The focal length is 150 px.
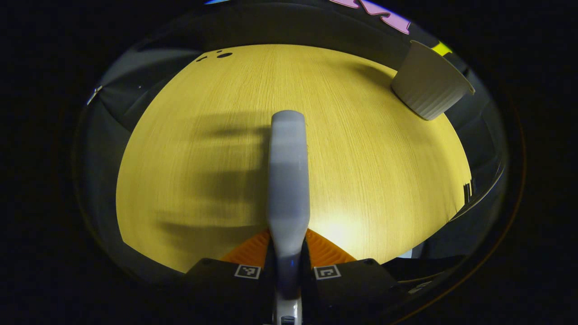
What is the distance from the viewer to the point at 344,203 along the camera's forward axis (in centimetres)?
15.8

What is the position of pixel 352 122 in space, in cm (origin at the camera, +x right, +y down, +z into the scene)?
(9.9, -7.4, 19.8)

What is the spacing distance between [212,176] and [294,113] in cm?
12.6

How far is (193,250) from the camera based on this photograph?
123mm

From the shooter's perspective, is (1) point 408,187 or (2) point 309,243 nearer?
(2) point 309,243

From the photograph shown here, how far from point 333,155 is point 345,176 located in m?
0.03

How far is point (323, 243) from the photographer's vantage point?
0.10 meters

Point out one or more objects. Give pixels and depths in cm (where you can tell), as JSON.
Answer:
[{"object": "grey small broom", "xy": [288, 171], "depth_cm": 11.2}, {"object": "white ribbed garbage bin", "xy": [429, 83]}, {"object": "yellow wooden desktop", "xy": [370, 180], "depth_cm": 17.0}]

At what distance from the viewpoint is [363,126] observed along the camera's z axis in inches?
7.79

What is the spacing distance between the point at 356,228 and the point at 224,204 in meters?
0.16

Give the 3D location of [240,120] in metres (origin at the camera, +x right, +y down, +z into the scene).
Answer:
(-0.067, -0.070, 0.185)

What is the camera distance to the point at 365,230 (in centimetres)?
14.7

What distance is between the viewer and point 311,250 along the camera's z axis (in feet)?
0.29

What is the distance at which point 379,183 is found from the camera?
16.9 centimetres

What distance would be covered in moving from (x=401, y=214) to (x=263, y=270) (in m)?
0.21

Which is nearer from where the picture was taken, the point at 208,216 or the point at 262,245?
the point at 262,245

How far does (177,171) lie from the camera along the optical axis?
0.510 ft
